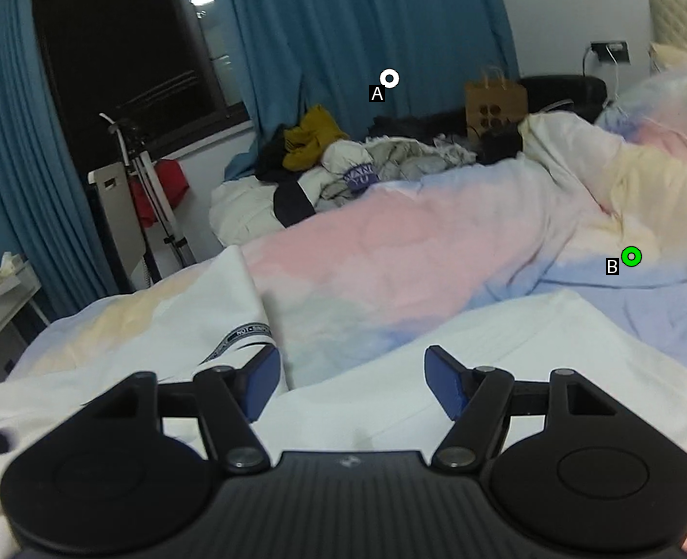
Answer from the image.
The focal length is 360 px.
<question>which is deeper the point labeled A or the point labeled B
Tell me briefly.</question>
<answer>The point labeled A is the more distant one.</answer>
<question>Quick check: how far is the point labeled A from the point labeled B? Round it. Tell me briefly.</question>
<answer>Close to 1.5 meters.</answer>
